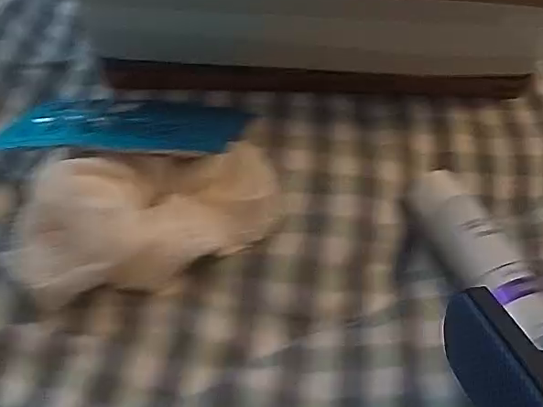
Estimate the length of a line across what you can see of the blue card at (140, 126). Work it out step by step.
Actual size ≈ 9.8 cm
Edges: (6, 124), (246, 128)
Size in the image = √((246 - 6)² + (128 - 124)²) = 240 px
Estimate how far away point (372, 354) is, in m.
0.16
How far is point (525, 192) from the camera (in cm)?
21.1
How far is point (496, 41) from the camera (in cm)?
21.9
